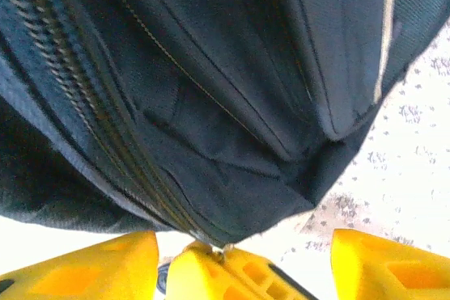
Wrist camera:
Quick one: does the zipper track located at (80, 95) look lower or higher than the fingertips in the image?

The zipper track located at (80, 95) is higher in the image.

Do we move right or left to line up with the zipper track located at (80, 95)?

Left, judging by the image.

